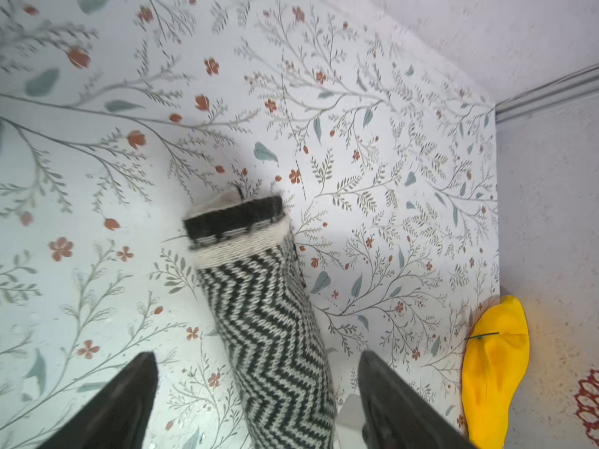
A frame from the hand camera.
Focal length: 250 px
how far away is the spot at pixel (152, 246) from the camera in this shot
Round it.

20 centimeters

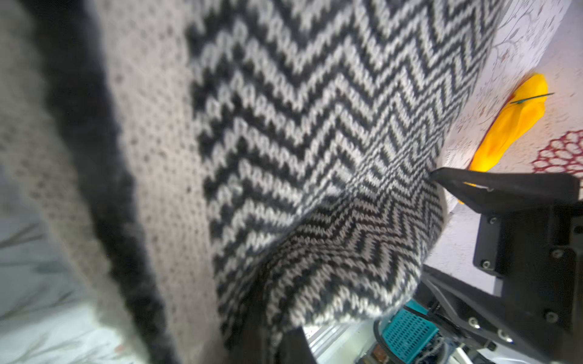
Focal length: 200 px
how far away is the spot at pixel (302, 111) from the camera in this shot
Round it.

7 centimeters

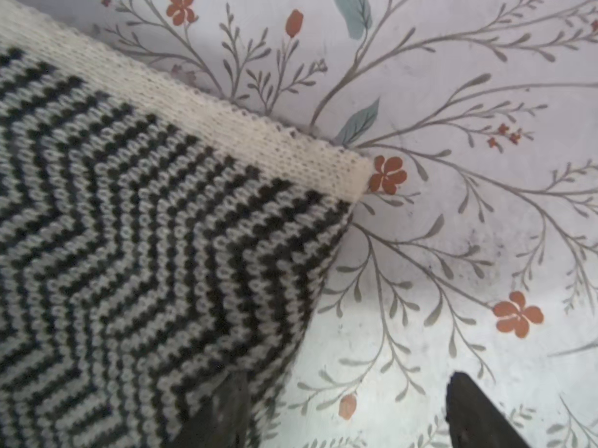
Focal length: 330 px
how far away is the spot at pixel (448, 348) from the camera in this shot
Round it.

13 centimeters

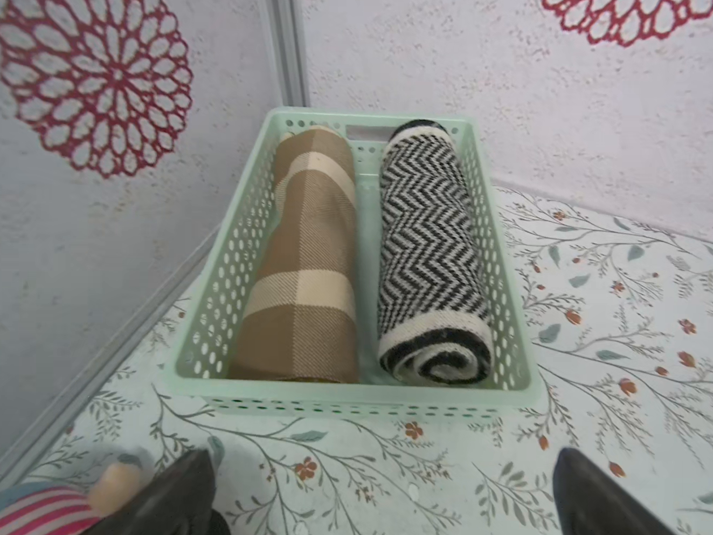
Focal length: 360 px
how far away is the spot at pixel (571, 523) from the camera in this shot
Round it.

8 centimeters

